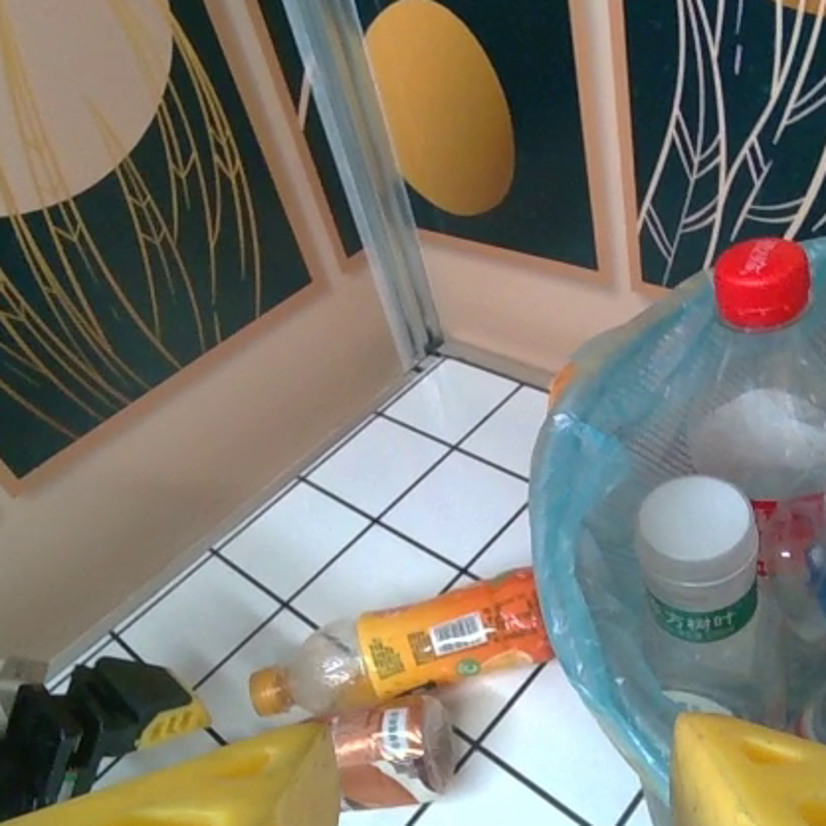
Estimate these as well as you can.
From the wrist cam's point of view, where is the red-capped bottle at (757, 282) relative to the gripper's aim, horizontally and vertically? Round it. Right: 8 centimetres, then up: 2 centimetres
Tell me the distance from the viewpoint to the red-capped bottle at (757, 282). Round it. 25 centimetres
